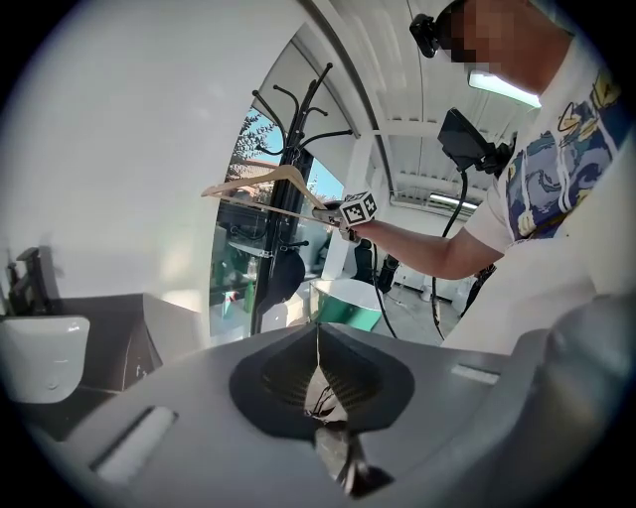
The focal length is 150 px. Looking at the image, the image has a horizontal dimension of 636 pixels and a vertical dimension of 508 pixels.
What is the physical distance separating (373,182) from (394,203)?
160.5cm

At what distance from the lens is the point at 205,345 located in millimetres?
623

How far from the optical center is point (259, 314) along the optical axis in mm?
564

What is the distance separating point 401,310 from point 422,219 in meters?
2.347

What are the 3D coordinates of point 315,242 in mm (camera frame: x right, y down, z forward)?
(-31, -120, 1914)

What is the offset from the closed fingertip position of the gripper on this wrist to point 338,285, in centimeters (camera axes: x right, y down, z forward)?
(22.1, 32.2, 154.4)

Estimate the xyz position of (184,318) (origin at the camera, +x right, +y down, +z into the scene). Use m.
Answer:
(-0.609, 0.307, 0.517)

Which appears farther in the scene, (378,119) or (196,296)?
(378,119)

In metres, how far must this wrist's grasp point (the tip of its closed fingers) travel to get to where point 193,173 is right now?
0.670

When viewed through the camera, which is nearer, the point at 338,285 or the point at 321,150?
the point at 321,150

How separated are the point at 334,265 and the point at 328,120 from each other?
1668mm

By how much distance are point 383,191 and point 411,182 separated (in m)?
0.778

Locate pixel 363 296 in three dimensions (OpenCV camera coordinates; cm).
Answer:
(48.0, 47.1, 152.2)

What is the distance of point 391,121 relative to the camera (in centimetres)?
157.1

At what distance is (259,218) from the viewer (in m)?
1.066

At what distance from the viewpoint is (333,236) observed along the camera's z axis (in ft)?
6.366

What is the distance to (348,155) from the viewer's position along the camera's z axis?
1740mm

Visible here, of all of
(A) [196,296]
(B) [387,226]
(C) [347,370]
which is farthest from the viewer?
(A) [196,296]

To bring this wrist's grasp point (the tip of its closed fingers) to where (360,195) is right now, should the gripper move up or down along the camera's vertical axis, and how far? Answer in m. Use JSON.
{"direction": "up", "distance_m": 0.204}

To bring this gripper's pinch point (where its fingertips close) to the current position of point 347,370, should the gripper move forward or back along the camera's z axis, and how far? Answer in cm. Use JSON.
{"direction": "back", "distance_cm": 3.6}

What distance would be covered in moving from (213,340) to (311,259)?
1425 mm

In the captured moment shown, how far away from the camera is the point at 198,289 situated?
561 millimetres

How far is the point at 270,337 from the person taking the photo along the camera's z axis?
0.258ft

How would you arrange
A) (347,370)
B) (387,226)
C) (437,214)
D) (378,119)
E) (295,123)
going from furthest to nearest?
(437,214), (378,119), (295,123), (387,226), (347,370)

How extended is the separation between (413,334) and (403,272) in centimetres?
229.6

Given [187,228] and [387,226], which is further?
[187,228]

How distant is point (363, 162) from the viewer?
1.807 meters
